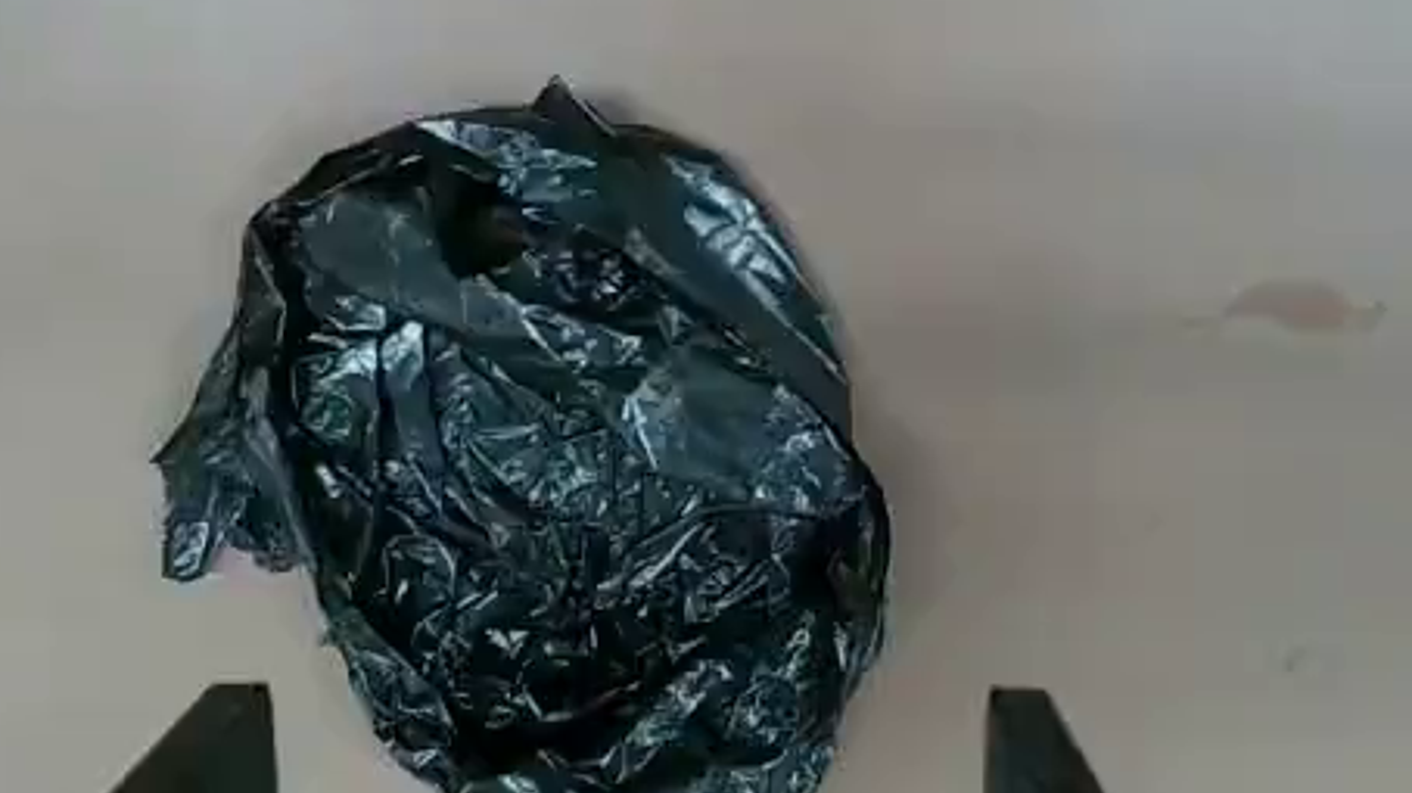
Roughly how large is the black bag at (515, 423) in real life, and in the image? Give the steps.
Physical size ≈ 37.1 cm
Opposite edges: (256, 215), (850, 693)
Size in the image = √((850 − 256)² + (693 − 215)²) = 762 px
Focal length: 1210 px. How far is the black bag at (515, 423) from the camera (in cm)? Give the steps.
Distance = focal length × physical size / size in the image = 1210 × 37.1 / 762 = 58.9 cm
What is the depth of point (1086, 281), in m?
0.612
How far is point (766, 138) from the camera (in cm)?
58.5
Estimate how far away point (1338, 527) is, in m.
0.654
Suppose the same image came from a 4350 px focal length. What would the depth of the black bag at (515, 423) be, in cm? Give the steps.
Distance = focal length × physical size / size in the image = 4350 × 37.1 / 762 = 211.8 cm
